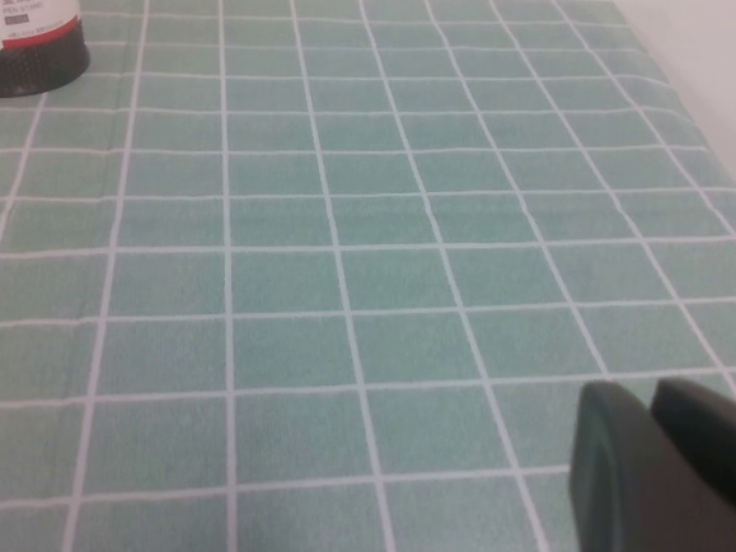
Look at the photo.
The camera depth at pixel <323, 457> is two hundred seventy-eight millimetres.
Of pixel <543, 197> and pixel <287, 300>, the lower depth value goes to pixel <287, 300>.
The 3D distance between pixel <242, 138> and pixel <115, 528> comes to two hundred fifty-three millimetres.
Looking through the camera, pixel <520, 386> is about three hundred twenty-four millimetres away.
Comparing pixel <115, 528> with pixel <78, 288>, the object at greater depth is pixel <78, 288>.
Pixel <242, 138> is at a depth of four hundred thirty-eight millimetres.
